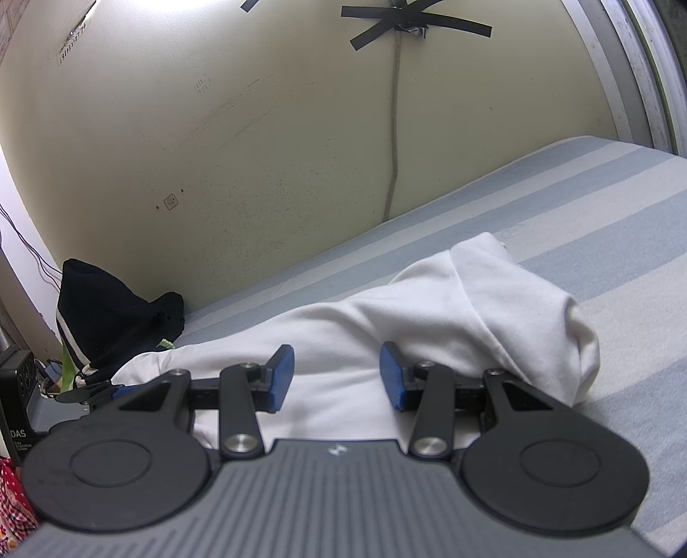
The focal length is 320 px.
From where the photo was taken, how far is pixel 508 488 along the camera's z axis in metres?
0.040

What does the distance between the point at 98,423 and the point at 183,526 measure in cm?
3.6

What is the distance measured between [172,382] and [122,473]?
41 mm

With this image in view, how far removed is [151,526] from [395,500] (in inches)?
1.55

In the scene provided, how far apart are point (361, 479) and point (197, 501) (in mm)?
28

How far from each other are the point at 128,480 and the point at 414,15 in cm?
49.4

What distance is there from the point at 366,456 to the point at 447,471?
16mm

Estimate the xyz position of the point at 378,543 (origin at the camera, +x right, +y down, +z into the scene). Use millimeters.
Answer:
(6, 37, 34)

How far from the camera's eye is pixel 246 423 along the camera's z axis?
6.6 cm

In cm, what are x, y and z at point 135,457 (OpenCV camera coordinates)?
(-3.8, 3.3, 4.5)

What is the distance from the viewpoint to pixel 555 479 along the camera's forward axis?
39 mm

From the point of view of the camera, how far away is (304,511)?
40mm

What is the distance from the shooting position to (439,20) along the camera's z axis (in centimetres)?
30.7

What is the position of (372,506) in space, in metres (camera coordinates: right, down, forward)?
(0.005, 0.035, 0.041)

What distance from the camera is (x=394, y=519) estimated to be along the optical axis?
0.038m

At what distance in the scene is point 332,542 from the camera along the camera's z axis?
3.5 centimetres

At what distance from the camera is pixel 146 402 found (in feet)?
0.237

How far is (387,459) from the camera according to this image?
5.3 cm
